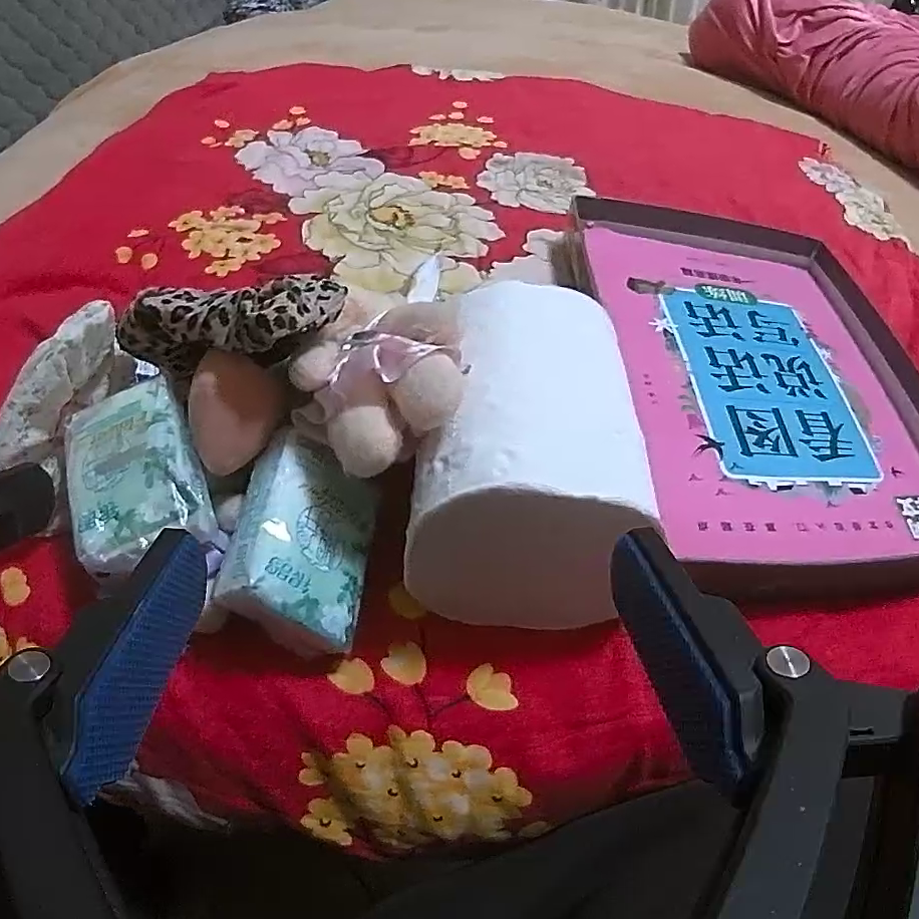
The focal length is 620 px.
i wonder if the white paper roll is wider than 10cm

nope

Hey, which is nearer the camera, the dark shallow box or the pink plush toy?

the pink plush toy

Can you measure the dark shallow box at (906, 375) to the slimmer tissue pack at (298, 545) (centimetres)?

37.5cm

